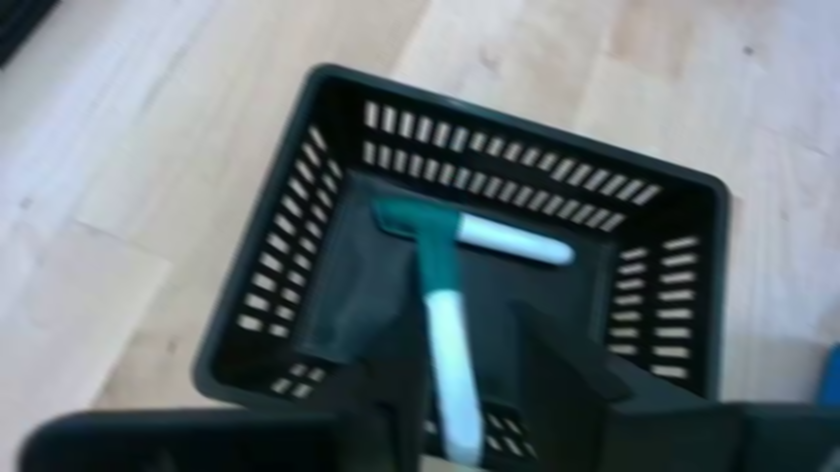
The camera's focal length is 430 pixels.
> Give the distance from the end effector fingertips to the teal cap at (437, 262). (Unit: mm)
Approximately 53 millimetres.
